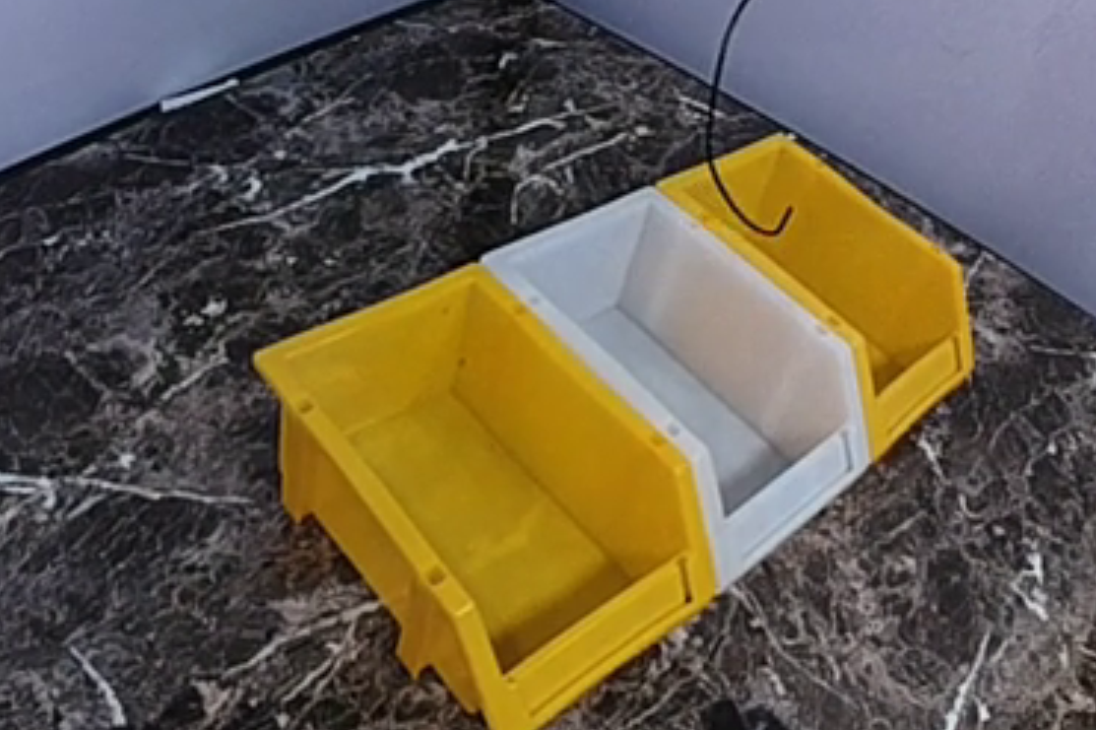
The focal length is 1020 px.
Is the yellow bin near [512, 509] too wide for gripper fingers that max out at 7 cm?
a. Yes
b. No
a

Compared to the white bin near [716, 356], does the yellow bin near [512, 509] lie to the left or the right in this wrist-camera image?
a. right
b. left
b

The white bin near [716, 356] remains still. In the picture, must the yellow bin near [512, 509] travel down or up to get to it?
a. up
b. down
a

